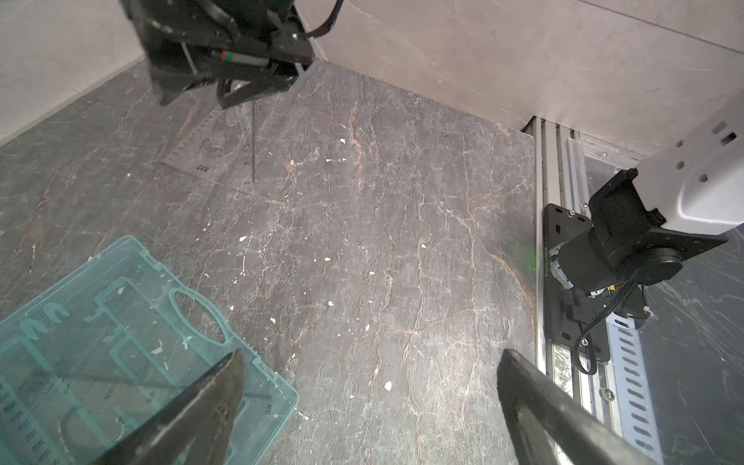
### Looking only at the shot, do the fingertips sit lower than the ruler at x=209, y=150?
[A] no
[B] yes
B

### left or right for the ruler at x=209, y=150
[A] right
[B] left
B

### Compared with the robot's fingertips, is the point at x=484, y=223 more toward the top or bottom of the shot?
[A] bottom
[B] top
B

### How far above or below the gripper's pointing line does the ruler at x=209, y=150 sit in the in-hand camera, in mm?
Up by 7 millimetres.

